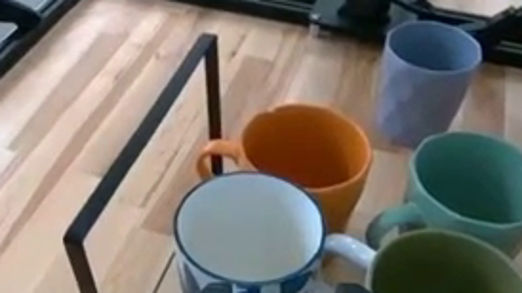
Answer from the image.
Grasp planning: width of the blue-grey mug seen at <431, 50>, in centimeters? 8.0
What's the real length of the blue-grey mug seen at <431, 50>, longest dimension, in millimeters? 125
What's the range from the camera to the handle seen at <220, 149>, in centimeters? 42.4
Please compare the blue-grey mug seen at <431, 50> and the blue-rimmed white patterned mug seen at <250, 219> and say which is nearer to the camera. blue-rimmed white patterned mug
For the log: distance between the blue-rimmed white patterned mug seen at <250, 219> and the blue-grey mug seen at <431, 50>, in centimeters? 35.0
